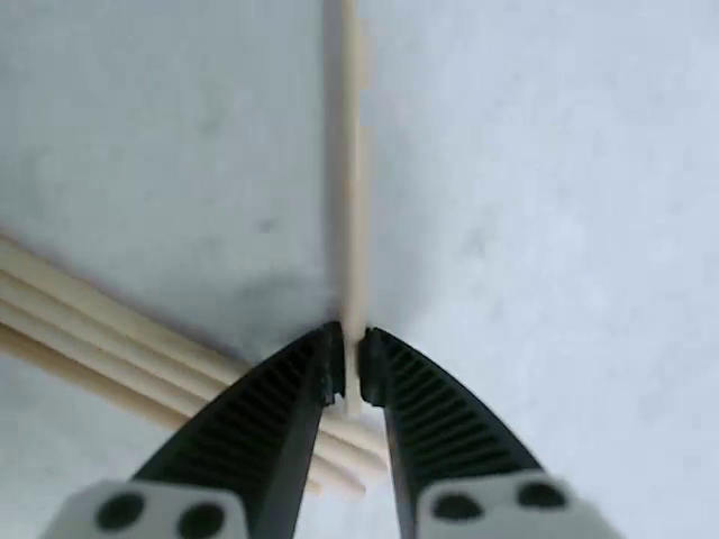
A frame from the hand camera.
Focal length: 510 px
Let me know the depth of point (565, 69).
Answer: That's 14.0 cm.
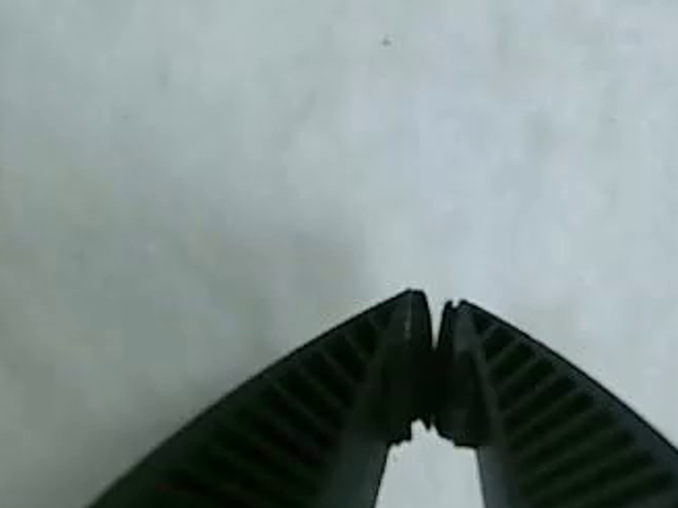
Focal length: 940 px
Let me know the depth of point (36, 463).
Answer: That's 15.6 cm.
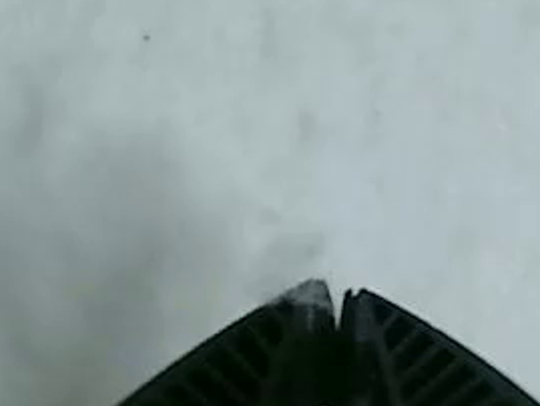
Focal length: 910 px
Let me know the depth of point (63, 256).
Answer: That's 16.0 cm.
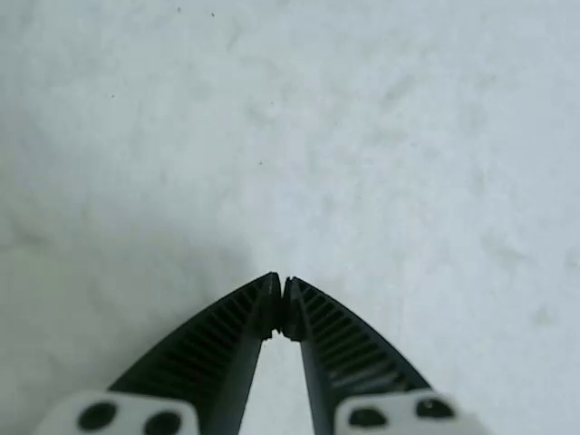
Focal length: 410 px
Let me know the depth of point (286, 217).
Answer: That's 17.4 cm.
